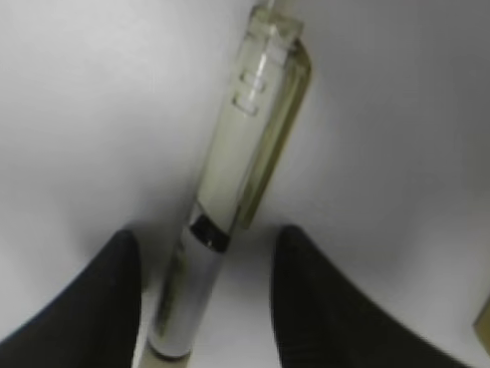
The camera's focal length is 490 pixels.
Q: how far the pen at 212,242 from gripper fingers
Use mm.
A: 16mm away.
